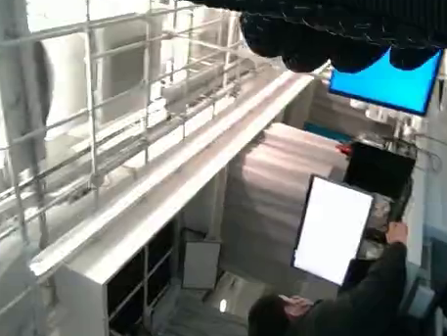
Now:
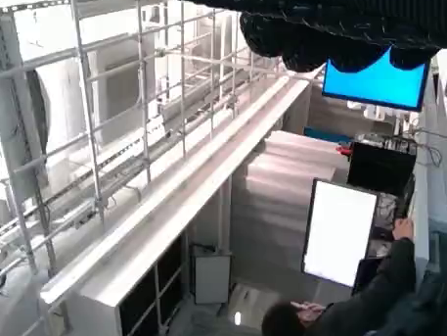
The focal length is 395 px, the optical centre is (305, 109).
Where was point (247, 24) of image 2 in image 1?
on the gripper
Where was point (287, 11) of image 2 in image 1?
on the gripper
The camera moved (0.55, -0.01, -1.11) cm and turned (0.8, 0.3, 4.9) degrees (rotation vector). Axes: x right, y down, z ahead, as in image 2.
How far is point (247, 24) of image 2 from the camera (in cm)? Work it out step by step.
Same point in image 1: it moves with the camera, so can't triangulate
Depth ≈ 10.8 cm
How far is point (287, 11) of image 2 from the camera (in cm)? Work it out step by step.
Same point in image 1: it moves with the camera, so can't triangulate
Depth ≈ 7.6 cm
